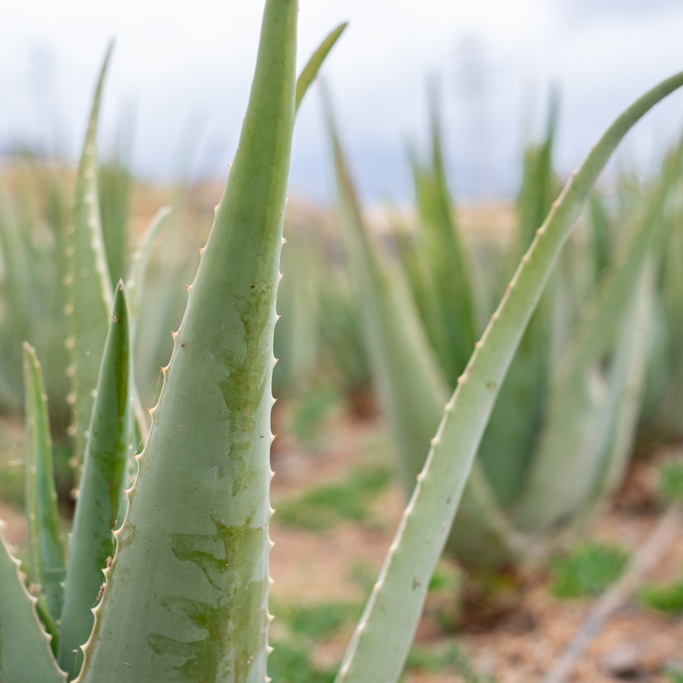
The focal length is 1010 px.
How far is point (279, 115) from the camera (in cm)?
70.6
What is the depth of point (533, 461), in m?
1.156
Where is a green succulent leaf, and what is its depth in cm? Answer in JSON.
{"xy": [411, 379], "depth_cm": 102.4}
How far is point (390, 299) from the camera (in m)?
1.015
